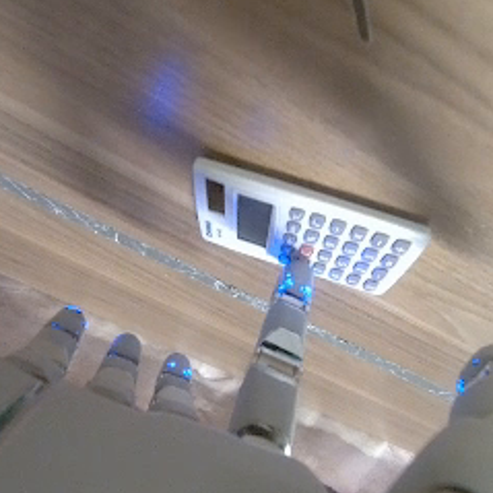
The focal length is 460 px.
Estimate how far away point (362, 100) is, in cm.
12.3
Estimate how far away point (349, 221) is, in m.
0.16
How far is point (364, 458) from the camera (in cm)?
60.9
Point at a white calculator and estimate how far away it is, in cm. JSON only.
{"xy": [269, 217], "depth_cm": 17.5}
